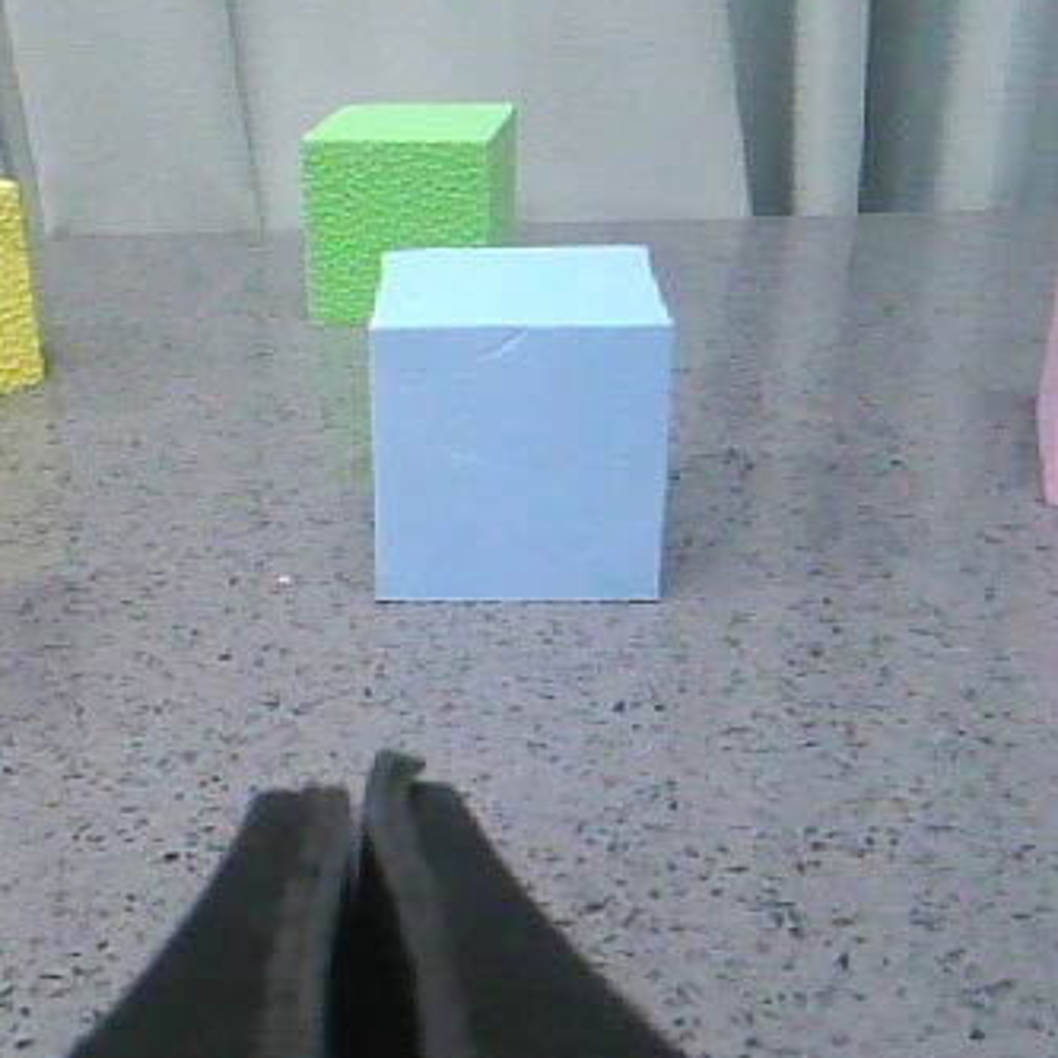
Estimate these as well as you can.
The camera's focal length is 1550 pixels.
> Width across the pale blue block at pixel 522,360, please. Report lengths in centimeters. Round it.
6 cm.
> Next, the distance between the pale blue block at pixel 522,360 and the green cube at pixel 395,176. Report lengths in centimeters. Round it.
20 cm.
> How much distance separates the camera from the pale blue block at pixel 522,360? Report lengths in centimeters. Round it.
31 cm.
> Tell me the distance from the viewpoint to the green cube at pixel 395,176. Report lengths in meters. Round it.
0.49 m.
